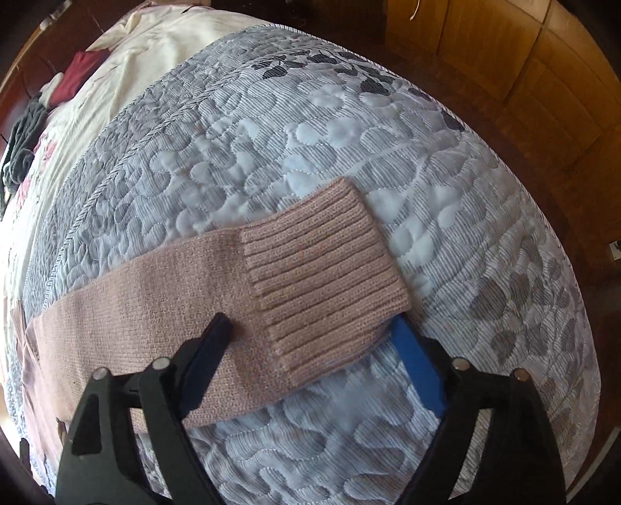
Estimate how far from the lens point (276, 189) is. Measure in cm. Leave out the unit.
13.0
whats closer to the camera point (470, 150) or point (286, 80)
point (470, 150)
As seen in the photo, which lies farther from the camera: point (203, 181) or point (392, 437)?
point (203, 181)
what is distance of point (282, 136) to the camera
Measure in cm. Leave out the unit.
13.8
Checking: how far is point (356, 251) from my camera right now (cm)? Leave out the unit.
11.2
